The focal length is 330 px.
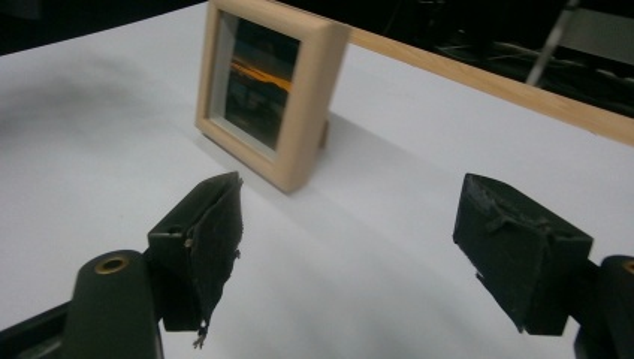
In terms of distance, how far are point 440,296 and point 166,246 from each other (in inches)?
7.04

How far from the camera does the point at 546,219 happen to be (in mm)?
71

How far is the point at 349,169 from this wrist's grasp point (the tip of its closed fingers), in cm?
16.6

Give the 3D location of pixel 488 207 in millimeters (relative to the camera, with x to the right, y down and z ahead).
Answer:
(44, 7, 83)

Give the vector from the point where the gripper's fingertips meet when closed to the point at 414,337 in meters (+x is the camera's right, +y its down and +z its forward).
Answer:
(0.046, 0.082, 0.069)

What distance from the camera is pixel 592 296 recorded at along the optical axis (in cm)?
6.3

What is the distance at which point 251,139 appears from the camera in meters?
0.266

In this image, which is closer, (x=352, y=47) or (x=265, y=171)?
(x=265, y=171)

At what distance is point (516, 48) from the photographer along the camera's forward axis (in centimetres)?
176.9

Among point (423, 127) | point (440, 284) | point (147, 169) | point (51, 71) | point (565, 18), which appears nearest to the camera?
point (440, 284)

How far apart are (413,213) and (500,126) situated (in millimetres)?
156

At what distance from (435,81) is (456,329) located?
0.956ft

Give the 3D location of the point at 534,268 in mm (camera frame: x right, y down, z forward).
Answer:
(46, 19, 69)

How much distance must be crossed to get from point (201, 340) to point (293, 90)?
0.159 m

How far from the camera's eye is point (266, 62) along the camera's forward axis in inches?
9.32

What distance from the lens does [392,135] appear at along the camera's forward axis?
31.0 cm

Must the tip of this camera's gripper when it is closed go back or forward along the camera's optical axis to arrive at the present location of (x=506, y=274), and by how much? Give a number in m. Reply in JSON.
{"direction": "back", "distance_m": 0.035}

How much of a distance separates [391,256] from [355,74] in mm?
253

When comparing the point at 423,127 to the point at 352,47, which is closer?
the point at 423,127

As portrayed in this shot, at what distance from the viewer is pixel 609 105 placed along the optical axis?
1.464 metres

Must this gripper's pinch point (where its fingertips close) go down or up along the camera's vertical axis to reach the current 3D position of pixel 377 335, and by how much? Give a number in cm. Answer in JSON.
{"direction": "down", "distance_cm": 8.1}

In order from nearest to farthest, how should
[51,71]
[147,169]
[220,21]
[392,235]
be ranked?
[392,235]
[220,21]
[147,169]
[51,71]

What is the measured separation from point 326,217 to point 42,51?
46.2 cm

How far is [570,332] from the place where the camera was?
18.3 centimetres

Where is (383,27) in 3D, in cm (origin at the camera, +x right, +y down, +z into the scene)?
(30.3, -68.3, 146.1)

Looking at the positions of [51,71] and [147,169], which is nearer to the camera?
[147,169]

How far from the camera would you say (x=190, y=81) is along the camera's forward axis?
38.0cm
